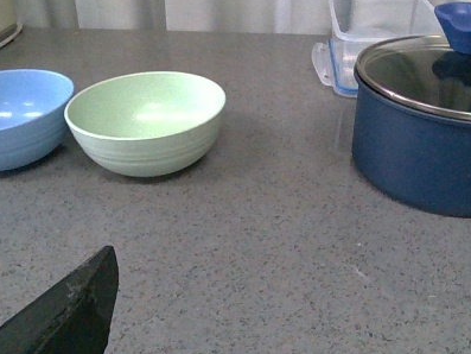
Estimate the straight-line distance from the gripper tips to the green bowl @ (x=146, y=124). In m, please. Round it.
0.38 meters.

